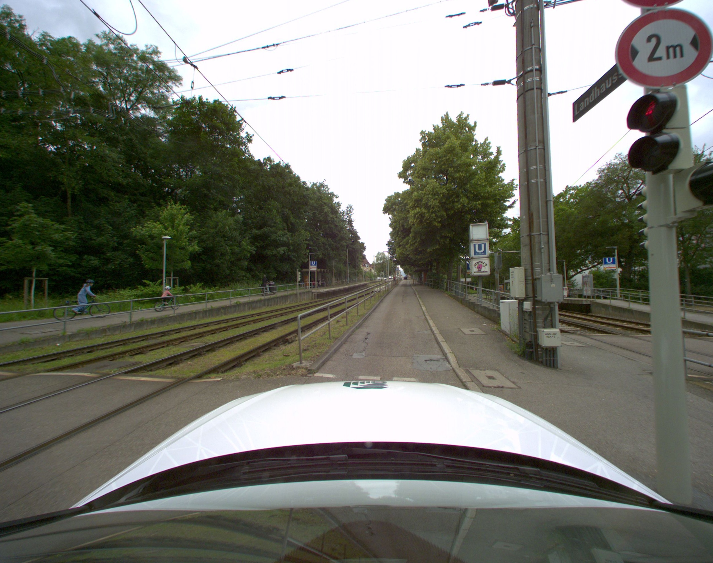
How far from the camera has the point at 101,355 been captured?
22.5 feet

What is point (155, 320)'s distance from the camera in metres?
11.3

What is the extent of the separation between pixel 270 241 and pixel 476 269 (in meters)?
22.9

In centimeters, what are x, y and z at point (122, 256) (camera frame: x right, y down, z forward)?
(-1804, -174, 2018)

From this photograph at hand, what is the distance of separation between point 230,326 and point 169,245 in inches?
442

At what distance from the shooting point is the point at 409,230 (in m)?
21.2

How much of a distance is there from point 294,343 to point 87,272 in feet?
68.5

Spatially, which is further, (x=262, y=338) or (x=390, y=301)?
(x=390, y=301)

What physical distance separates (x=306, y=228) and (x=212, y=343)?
34.8 meters

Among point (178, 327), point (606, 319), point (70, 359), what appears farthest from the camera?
point (606, 319)

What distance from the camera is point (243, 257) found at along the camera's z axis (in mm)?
24428

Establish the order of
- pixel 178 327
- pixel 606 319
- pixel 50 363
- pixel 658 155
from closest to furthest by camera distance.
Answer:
pixel 658 155 → pixel 50 363 → pixel 178 327 → pixel 606 319

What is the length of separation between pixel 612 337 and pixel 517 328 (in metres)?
6.31

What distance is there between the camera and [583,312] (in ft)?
73.4

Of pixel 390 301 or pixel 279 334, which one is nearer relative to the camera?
pixel 279 334

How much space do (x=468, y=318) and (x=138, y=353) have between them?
32.9 feet

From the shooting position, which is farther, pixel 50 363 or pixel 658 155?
pixel 50 363

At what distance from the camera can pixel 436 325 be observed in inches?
325

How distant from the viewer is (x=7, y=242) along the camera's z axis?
55.4ft

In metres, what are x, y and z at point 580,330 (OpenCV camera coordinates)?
(10.25, 2.35, 12.51)

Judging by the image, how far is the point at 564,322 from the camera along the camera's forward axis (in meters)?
15.1

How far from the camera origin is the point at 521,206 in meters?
5.45

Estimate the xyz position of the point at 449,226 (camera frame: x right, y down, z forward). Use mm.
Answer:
(6367, -3766, 19240)
